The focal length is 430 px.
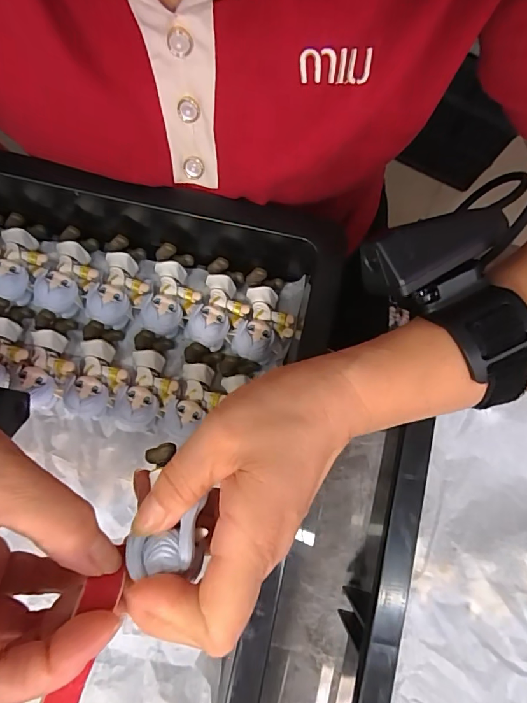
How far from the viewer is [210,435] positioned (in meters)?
0.17

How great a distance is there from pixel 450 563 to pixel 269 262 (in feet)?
0.77

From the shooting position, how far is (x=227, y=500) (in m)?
0.16

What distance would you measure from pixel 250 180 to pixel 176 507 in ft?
0.58

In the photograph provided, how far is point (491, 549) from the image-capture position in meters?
0.28

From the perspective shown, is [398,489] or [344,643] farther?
[344,643]

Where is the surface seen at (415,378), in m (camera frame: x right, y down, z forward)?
(0.066, 0.012, 0.184)

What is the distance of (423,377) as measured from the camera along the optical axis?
0.18m

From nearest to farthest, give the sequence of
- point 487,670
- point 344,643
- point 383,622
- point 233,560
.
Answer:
1. point 233,560
2. point 383,622
3. point 487,670
4. point 344,643

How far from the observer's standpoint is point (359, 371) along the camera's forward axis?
18.4 cm

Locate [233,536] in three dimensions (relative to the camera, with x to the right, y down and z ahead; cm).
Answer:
(-1.1, 6.6, 15.2)

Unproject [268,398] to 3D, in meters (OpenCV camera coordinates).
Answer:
(0.002, 0.019, 0.173)

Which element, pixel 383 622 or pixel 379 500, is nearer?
pixel 383 622

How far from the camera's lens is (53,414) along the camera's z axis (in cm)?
29.4

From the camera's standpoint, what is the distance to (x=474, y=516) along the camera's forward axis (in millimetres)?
288

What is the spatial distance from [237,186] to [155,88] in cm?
6.4

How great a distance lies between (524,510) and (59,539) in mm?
290

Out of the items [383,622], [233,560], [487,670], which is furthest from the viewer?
[487,670]

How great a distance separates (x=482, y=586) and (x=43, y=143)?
0.38 m

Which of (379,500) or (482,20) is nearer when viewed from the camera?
(482,20)

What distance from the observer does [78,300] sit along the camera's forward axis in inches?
11.61

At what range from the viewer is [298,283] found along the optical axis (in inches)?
11.99

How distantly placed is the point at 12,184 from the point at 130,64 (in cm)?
15.3
